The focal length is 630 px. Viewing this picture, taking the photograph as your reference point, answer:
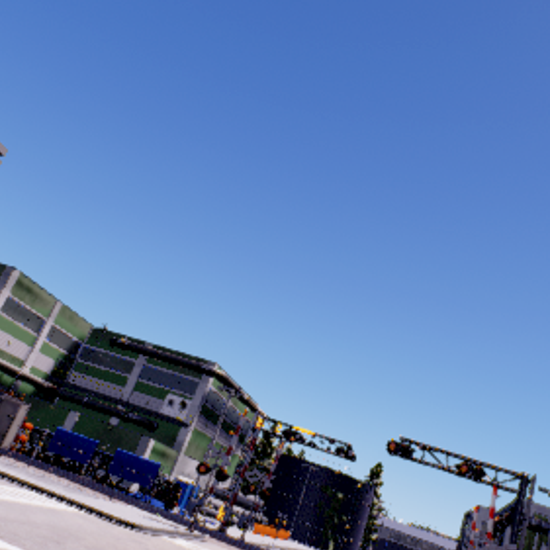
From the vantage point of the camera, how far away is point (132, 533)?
27.4 metres

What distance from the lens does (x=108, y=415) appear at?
6944 centimetres

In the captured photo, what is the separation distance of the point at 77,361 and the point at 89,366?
1.70m

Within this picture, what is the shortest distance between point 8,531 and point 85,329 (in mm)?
58156

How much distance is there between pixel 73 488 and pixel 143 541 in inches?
607

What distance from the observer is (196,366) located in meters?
67.9

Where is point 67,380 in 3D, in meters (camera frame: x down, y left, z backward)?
(12.01, 23.27, -72.20)

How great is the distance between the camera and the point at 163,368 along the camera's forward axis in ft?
231

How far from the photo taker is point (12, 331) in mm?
62278

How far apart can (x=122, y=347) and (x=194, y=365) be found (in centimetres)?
898

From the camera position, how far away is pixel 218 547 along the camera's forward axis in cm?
3645

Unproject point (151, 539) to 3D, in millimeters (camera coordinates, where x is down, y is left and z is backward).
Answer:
(11566, 5315, -27834)

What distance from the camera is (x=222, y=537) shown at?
40256mm

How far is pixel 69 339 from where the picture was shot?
7123 cm

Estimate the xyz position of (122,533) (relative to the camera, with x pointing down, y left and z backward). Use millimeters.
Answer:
(10560, 6159, -26043)

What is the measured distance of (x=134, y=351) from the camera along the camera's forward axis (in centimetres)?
7059
